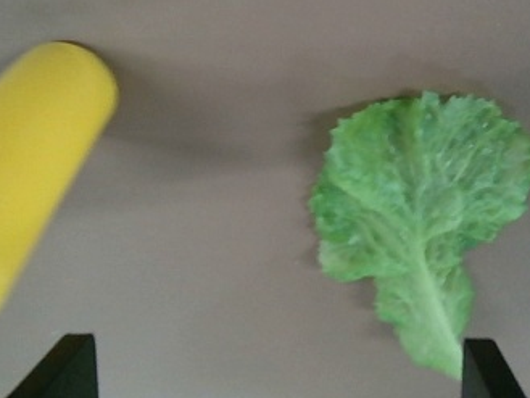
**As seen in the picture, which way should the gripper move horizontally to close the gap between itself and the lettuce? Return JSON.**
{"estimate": "right"}

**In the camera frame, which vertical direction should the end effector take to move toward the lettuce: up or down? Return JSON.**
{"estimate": "up"}

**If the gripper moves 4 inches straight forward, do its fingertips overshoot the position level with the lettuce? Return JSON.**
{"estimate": false}

